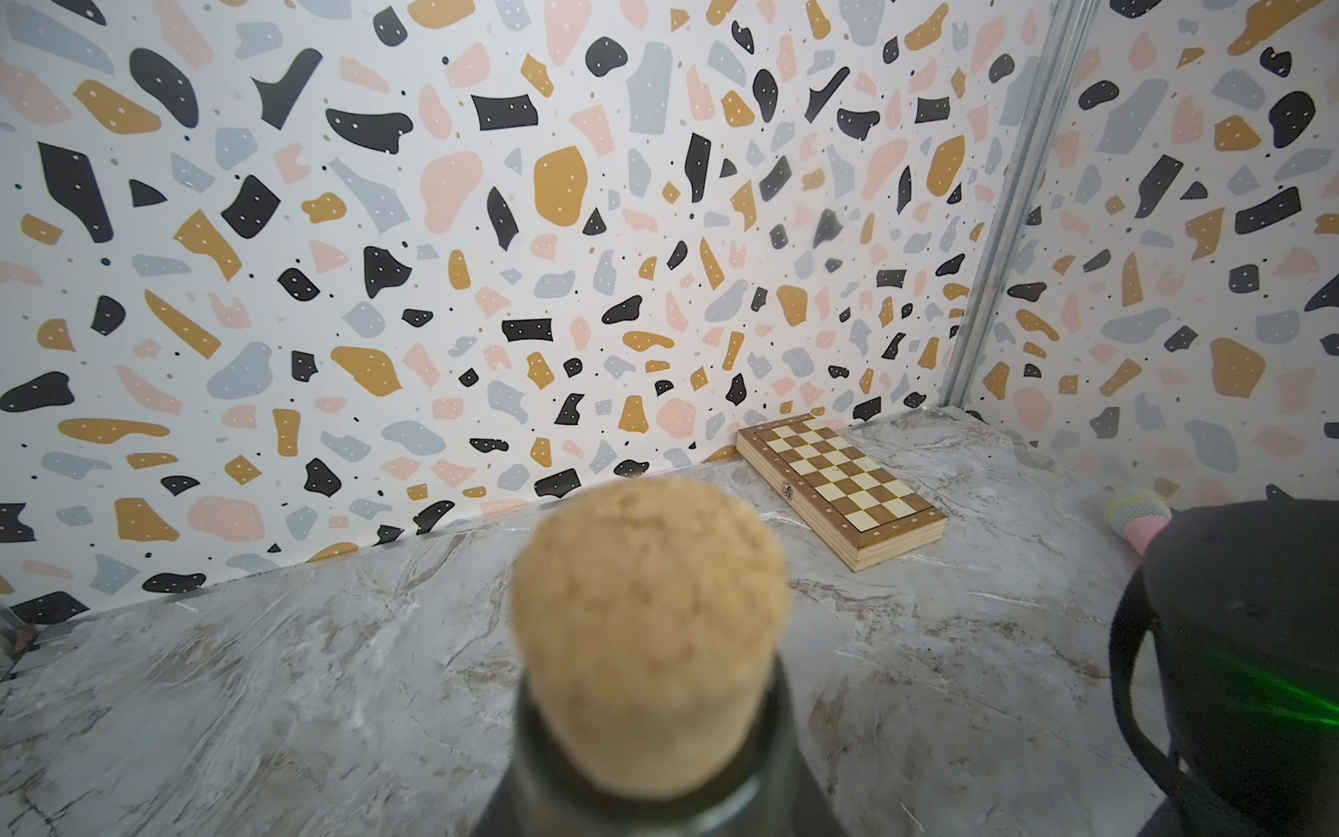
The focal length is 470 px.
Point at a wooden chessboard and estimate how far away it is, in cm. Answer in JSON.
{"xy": [867, 513], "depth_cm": 51.2}
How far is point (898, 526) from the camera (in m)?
0.495
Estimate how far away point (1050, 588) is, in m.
0.465
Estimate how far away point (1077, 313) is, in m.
0.626
